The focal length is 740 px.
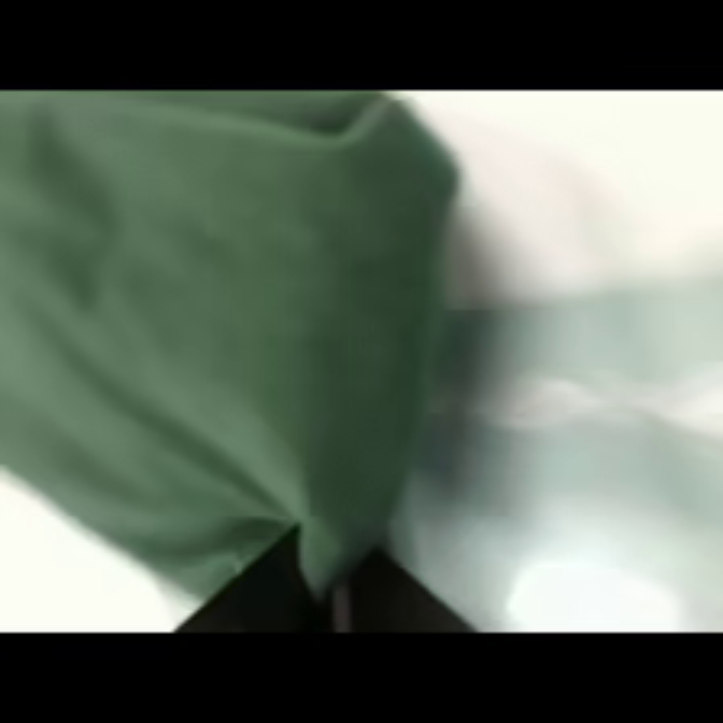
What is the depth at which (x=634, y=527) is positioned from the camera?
0.139 meters

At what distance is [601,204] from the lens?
0.120 meters

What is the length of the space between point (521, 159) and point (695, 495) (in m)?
0.065

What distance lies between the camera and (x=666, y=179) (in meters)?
0.111

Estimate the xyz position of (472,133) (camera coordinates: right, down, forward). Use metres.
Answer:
(0.029, -0.048, 0.133)

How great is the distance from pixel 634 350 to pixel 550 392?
0.065ft

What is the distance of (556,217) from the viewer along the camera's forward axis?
127mm

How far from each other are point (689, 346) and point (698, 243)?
0.054ft

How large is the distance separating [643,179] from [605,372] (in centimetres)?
3.4

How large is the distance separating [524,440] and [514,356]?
1.8 cm

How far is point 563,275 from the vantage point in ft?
0.428

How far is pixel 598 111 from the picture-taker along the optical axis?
4.55 inches

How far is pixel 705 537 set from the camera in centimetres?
12.9

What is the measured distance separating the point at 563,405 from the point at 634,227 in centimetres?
3.7

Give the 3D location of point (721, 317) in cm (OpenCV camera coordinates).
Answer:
(6.2, -1.3, 11.3)

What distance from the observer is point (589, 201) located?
0.400ft

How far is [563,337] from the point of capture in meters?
0.135

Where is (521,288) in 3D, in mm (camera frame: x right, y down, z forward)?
(39, -21, 138)
